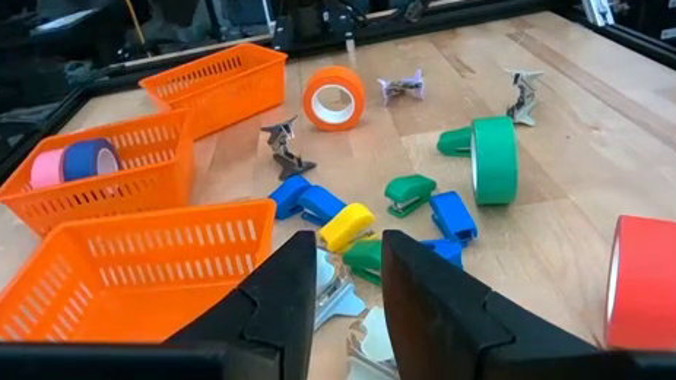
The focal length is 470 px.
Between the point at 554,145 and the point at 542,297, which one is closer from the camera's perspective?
the point at 542,297

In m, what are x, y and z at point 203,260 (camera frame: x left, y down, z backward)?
(0.090, 0.047, -0.312)

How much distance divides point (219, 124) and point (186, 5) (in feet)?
0.641

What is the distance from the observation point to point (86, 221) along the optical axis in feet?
0.993

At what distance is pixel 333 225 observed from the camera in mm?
331

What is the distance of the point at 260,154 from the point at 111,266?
0.201 meters

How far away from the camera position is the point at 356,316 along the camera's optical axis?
0.285 meters

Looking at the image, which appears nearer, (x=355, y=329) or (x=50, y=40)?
(x=355, y=329)

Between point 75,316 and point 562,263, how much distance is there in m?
0.311

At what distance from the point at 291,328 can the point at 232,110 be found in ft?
1.648

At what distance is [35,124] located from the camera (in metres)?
0.597

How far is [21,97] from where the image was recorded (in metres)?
2.638

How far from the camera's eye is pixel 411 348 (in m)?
0.085

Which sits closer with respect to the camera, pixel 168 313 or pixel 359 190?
pixel 168 313

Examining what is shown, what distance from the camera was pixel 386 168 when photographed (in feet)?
1.374

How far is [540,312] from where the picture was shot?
0.272 meters

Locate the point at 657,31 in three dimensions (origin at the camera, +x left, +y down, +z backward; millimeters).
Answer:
(-493, -246, -755)
